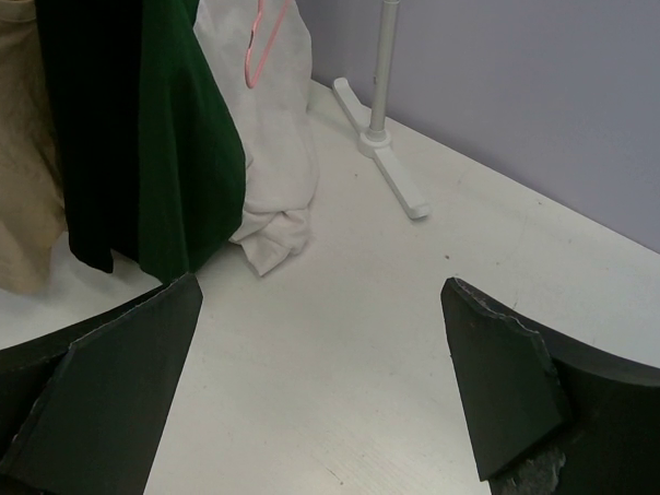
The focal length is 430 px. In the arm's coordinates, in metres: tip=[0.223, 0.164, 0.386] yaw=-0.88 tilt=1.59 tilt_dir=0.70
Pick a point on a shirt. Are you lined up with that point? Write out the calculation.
Shirt: at (186, 134)
Spot straight below the gripper: (316, 490)
Gap right in the image ≈ -0.136 m
Gap up in the image ≈ 0.253 m
Image right, in the arm's axes = (cos(yaw), sin(yaw)) = (cos(-0.88), sin(-0.88)) = (0.637, -0.771)
Image up, in the arm's axes = (-sin(yaw), cos(yaw)) = (0.771, 0.637)
Move = gap right × image right + gap up × image up = -0.136 × (0.637, -0.771) + 0.253 × (0.771, 0.637) = (0.108, 0.266) m
Target = tip + move = (0.223, 0.164) + (0.108, 0.266) = (0.331, 0.430) m
Length of the move = √(0.108² + 0.266²) = 0.287 m
Lined up (within 0.02 m)? 0.287 ≥ 0.02, so no
